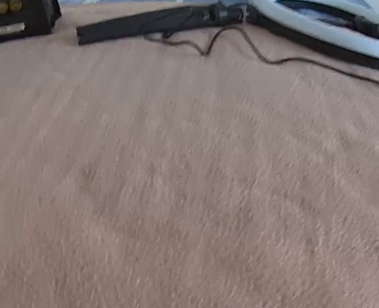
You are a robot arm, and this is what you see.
Give me the direct distance from the bed @ (177, 205) to pixel (145, 39). (Unit: m) No need to be exact.
=> about 0.26 m
the depth at pixel (20, 46)? (Unit: m) No need to be exact.
=> about 0.42 m
Are the camera and the bed @ (177, 205) separated by more than 0.13 m? Write 1 for yes and 0 for no.
=> 1
is the camera less than 0.39 m away from pixel (165, 187)
Write 1 for yes and 0 for no.
=> 1
